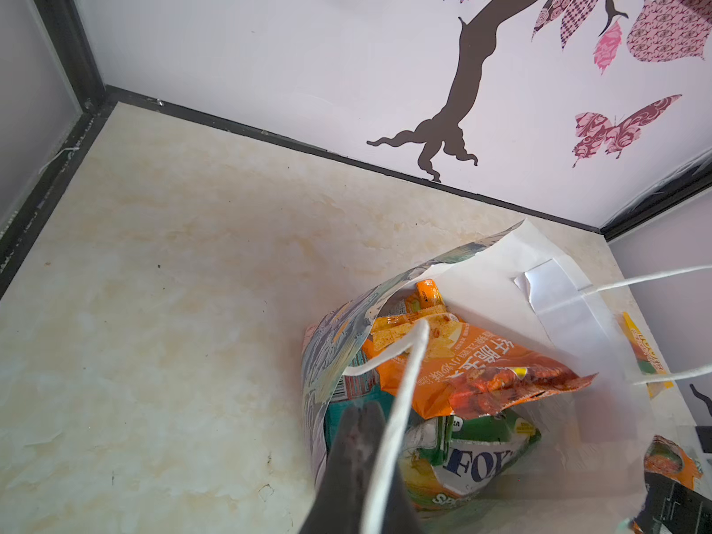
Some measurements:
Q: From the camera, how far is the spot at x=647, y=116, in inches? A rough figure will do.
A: 22 inches
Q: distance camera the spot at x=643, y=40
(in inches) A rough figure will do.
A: 18 inches
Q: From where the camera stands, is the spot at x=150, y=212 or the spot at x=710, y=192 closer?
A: the spot at x=150, y=212
